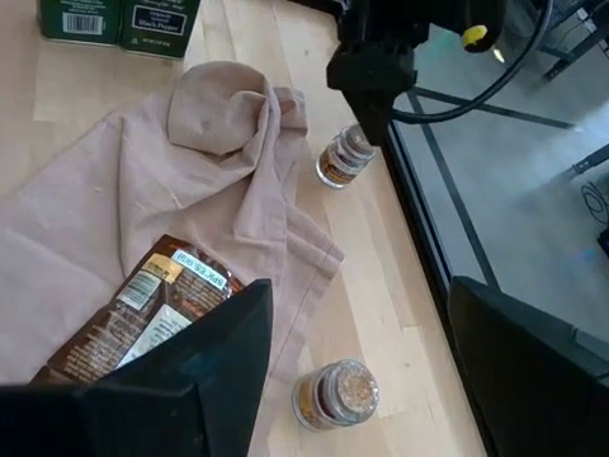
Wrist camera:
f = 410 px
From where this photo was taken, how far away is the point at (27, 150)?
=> The camera is 0.30 m from the point at (27, 150).
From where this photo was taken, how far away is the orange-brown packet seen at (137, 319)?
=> The camera is 0.27 m from the orange-brown packet seen at (137, 319).
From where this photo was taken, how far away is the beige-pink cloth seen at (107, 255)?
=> The camera is 0.29 m from the beige-pink cloth seen at (107, 255).
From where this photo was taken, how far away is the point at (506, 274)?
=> The camera is 1.91 m from the point at (506, 274).
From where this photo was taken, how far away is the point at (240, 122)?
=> The camera is 0.35 m from the point at (240, 122).
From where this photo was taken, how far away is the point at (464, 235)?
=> The camera is 1.90 m from the point at (464, 235).
